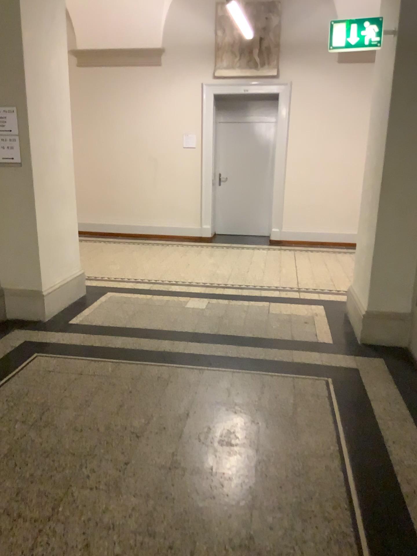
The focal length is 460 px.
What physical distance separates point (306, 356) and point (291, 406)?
0.74 meters

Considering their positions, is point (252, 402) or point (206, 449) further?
point (252, 402)

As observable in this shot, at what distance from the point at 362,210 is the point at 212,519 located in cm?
257

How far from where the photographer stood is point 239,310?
14.3 feet

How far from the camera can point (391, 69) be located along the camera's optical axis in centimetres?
315

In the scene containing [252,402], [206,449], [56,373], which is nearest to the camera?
[206,449]

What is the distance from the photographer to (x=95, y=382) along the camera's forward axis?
2932 millimetres

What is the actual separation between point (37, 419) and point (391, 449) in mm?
1866

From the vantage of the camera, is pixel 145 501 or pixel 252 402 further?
pixel 252 402

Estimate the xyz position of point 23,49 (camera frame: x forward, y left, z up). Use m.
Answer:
(3.55, 1.41, 1.71)

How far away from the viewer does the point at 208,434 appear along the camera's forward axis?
241cm

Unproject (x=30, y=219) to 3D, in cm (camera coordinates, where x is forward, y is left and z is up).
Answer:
(381, 146, 43)

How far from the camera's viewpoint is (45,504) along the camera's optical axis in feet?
6.32

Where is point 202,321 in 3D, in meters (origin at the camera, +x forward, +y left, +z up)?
(4.06, 0.05, -0.44)

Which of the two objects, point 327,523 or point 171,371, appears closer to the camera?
point 327,523

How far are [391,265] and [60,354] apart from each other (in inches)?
99.6

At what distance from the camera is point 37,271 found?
389 cm

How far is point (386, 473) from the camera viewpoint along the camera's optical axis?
2137 millimetres

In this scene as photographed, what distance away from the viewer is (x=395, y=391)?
2.88 meters

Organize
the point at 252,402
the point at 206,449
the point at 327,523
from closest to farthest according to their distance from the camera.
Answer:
the point at 327,523
the point at 206,449
the point at 252,402

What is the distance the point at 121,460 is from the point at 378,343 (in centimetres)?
225

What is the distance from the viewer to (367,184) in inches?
139

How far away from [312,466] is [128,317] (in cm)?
236
